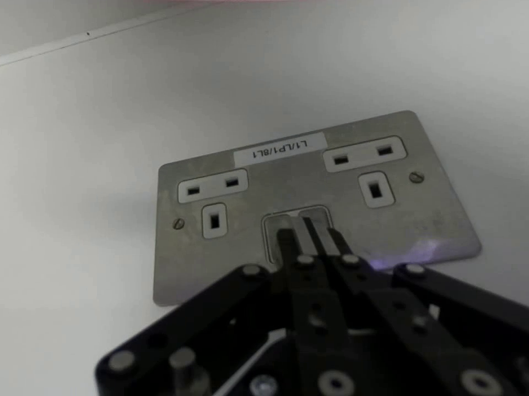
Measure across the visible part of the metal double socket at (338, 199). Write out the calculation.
Actual size ~ 14.5 cm
Endpoints: (156, 229), (450, 182)
Apparent size = sqrt((450 - 156)**2 + (229 - 182)**2) = 298 px
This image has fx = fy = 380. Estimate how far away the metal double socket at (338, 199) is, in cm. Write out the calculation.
Distance from the camera = focal length * actual size / apparent size = 380 * 14.5 / 298 = 18.5 cm
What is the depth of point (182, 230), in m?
0.195
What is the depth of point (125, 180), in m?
0.226
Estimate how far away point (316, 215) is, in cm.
18.1
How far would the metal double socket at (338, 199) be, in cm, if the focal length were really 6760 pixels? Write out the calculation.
Distance from the camera = focal length * actual size / apparent size = 6760 * 14.5 / 298 = 328.9 cm
